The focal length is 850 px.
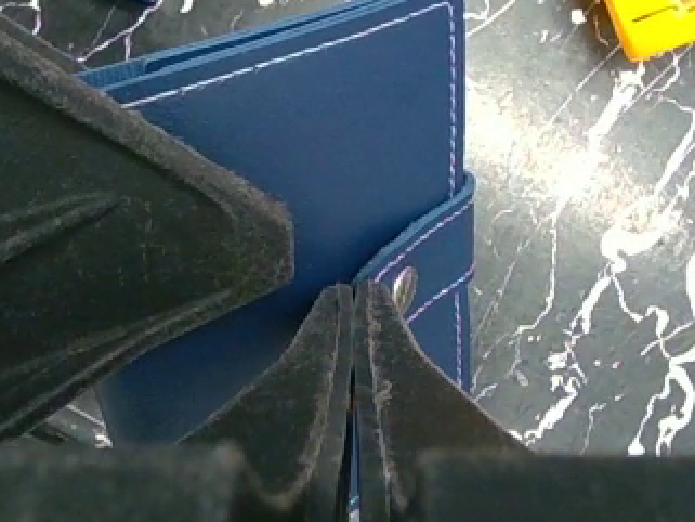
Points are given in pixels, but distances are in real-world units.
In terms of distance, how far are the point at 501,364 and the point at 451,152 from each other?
236 millimetres

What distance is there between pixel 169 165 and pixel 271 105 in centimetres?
2.2

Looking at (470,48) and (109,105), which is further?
(470,48)

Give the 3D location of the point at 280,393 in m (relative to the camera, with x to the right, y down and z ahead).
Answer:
(-0.007, 0.015, 0.097)

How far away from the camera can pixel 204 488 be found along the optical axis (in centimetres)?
3.4

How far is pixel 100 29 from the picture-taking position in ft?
1.187

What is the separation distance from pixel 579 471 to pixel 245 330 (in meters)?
0.113

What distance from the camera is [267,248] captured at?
0.131 metres

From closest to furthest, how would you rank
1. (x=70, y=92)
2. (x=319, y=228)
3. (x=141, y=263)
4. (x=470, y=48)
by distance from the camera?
(x=70, y=92)
(x=141, y=263)
(x=319, y=228)
(x=470, y=48)

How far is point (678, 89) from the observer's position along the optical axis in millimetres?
367

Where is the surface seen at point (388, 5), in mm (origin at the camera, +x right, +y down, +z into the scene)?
(7, -41, 134)

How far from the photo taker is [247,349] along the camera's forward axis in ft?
0.479

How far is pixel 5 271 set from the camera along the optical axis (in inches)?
4.14

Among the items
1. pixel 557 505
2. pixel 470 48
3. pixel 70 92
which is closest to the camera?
pixel 557 505

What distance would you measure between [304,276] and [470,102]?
9.43 inches

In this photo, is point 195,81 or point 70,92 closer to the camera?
point 70,92

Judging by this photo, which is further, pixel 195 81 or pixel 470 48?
pixel 470 48

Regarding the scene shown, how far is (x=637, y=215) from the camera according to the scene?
0.372 meters

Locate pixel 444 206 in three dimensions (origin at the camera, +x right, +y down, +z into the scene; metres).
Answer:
(0.018, -0.010, 0.160)

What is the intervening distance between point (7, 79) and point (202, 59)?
0.033 m

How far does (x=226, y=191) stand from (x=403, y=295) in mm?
49

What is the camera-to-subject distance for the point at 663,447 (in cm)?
38.3

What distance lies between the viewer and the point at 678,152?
370 mm
